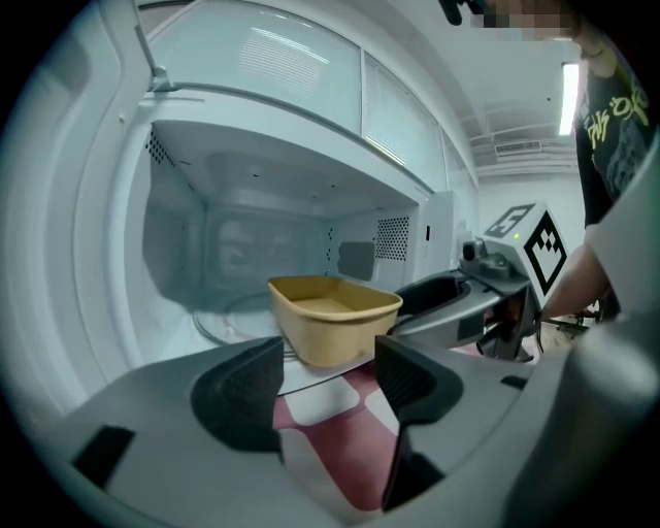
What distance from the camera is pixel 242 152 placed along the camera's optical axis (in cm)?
10.2

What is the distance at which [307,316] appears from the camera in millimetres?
113

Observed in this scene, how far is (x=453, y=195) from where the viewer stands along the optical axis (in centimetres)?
18.3

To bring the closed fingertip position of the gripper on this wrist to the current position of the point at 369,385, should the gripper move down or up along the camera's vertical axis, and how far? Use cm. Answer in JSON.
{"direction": "down", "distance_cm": 8.3}

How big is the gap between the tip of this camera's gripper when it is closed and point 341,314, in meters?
0.016

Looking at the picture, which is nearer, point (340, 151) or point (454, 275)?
point (340, 151)

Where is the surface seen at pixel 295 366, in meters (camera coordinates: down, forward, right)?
(0.088, 0.116, -0.031)

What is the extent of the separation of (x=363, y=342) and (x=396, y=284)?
134 millimetres

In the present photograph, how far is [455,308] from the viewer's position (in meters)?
0.099

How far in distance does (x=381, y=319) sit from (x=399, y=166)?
0.556ft

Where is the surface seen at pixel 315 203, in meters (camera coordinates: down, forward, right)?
(-0.111, 0.276, -0.033)

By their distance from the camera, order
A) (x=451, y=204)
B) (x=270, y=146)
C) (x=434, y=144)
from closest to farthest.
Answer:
(x=270, y=146), (x=451, y=204), (x=434, y=144)

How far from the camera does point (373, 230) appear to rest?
26.2 centimetres

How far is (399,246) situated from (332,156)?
0.158m

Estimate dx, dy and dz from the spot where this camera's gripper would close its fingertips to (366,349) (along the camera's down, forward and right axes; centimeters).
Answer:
(1.4, 0.2, 1.9)

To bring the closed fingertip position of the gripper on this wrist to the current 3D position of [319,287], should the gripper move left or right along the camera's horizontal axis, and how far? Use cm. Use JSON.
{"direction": "left", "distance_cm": 2.9}

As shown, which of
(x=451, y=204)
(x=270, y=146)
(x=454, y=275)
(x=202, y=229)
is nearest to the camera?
(x=270, y=146)

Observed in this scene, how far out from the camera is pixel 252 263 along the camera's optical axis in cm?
32.7

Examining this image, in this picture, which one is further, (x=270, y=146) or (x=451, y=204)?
(x=451, y=204)

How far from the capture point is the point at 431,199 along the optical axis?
20.1 centimetres

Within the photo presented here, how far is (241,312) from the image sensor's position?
0.669 ft

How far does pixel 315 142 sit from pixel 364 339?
16.0 cm

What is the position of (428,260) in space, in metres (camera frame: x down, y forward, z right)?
(-0.005, 0.208, 0.141)

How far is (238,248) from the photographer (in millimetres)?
308

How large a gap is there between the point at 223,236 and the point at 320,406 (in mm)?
339

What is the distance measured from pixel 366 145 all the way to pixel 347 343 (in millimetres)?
177
